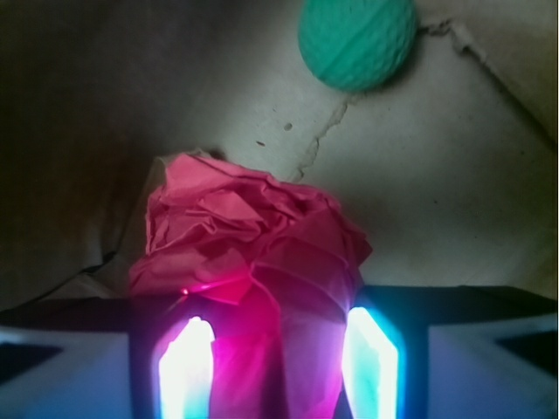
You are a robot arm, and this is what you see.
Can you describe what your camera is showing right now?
I see a crumpled pinkish-red object that looks like paper between my brightly lit gripper fingers, with a green textured ball beyond it on a cracked, greyish surface.
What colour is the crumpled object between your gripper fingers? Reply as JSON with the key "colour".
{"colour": "pinkish red"}
For this image, determine the depth of the green ball near x=357, y=40. (in millimetres) Leave out the unit.
90
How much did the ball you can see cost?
I can't tell what the ball cost from a photo.
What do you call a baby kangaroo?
A baby kangaroo is called a joey.
